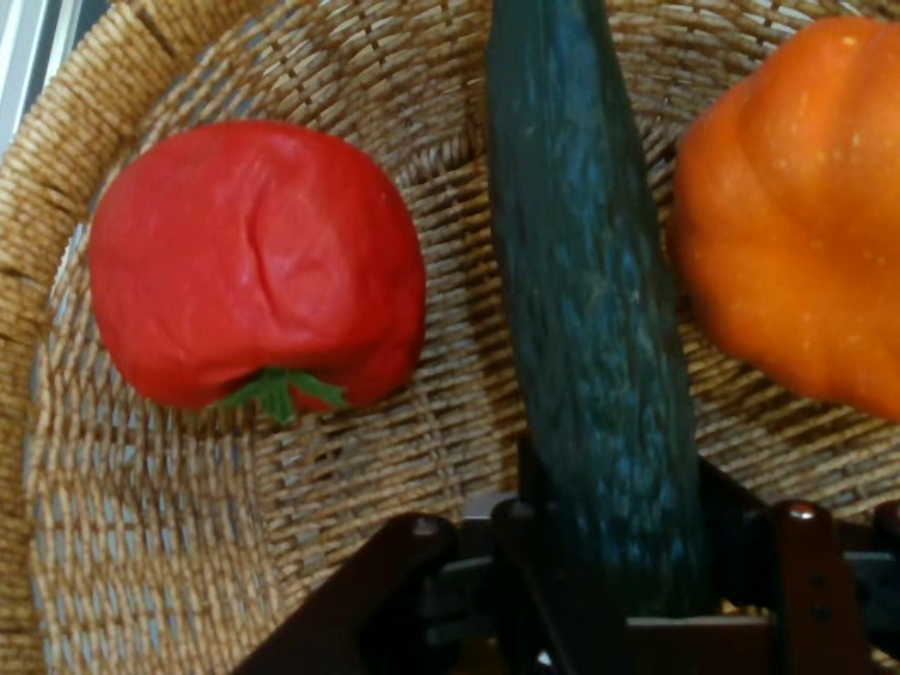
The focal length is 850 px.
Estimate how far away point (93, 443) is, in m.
0.217
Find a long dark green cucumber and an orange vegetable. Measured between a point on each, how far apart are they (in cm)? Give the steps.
Long dark green cucumber: at (588, 296), depth ≈ 14.7 cm
Orange vegetable: at (785, 224), depth ≈ 16.2 cm
Difference across the image ≈ 4.2 cm
Depth difference = 16.2 - 14.7 = 1.5 cm
Straight-line distance = √(difference across the image² + depth difference²) = √(4.2² + 1.5²) = 4.5 cm
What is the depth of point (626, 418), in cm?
14.5
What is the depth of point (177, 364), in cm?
18.2
